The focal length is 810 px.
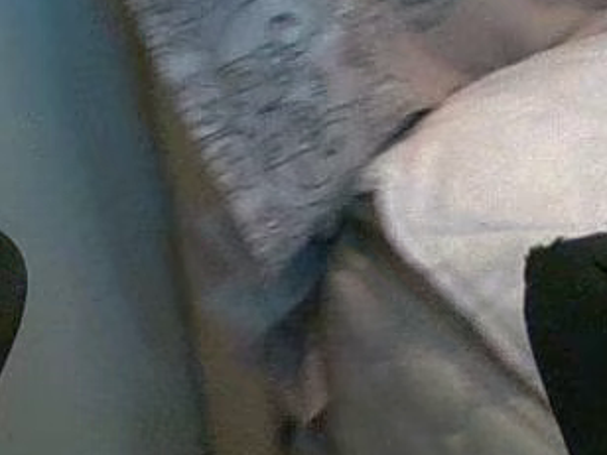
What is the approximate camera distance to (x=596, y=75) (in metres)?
0.61

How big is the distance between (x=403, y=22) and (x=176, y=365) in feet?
1.34

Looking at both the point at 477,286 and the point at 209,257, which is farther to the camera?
the point at 209,257

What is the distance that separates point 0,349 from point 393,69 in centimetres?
50.0

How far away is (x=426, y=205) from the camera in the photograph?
1.660 ft

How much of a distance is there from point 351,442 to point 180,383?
0.24 m

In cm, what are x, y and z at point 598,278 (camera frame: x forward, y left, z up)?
(8.9, -3.1, -0.5)

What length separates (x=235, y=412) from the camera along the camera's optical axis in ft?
2.60

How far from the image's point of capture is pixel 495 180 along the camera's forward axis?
52.0cm

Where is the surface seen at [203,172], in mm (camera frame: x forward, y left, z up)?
(483, 60, 33)

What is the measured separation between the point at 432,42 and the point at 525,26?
103 millimetres

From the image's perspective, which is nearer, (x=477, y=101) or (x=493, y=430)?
(x=493, y=430)

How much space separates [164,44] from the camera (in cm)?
45.3

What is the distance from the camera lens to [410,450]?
0.56 metres

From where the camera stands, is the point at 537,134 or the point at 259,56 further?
the point at 537,134

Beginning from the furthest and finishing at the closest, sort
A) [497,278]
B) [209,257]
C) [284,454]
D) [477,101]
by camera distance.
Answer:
[284,454] → [477,101] → [209,257] → [497,278]

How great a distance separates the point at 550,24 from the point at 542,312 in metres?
0.61

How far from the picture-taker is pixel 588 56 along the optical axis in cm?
63.9

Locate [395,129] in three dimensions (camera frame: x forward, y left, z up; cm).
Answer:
(56.7, -6.2, 6.7)

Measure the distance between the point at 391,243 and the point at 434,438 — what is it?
13.2cm

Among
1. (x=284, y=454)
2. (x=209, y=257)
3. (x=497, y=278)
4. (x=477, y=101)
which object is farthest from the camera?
(x=284, y=454)

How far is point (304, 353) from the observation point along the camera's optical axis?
0.64m

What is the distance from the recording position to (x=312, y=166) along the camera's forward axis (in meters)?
0.51
